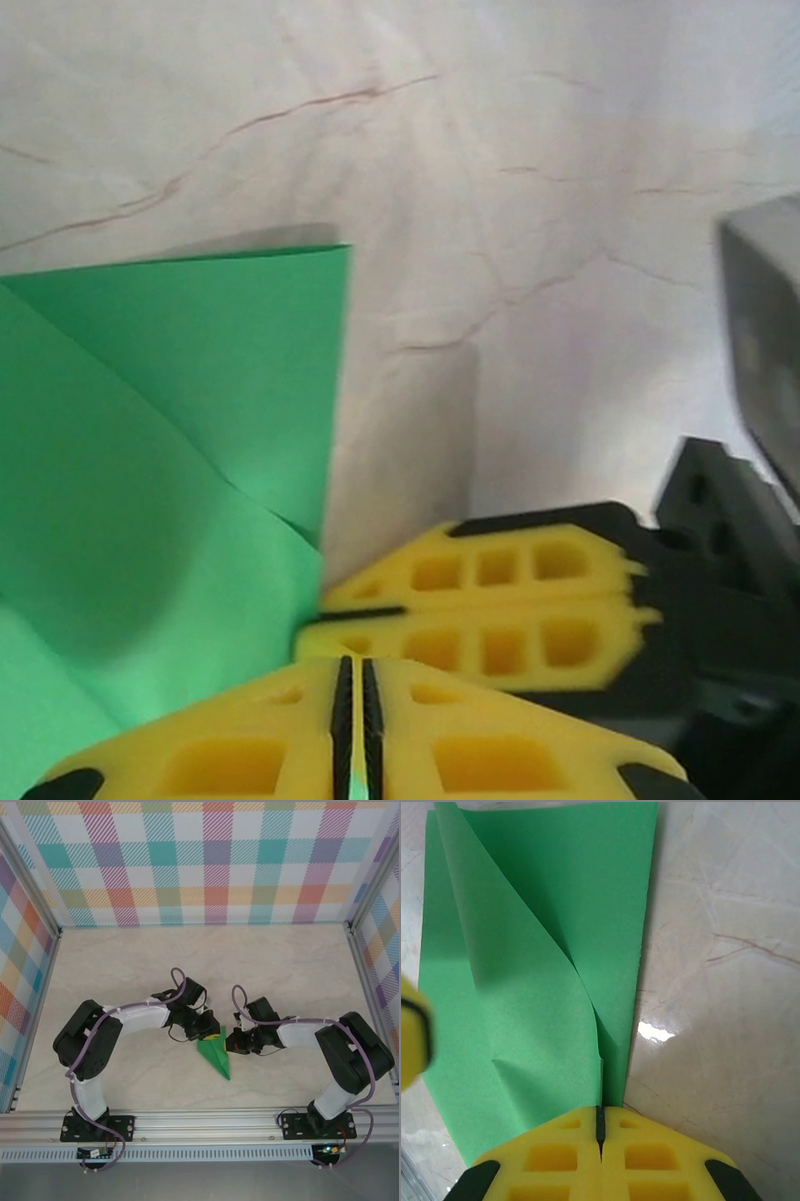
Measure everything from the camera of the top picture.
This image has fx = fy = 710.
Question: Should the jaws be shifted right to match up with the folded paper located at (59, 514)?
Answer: Nope

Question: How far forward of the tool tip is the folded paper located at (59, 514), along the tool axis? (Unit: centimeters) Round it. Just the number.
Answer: 1

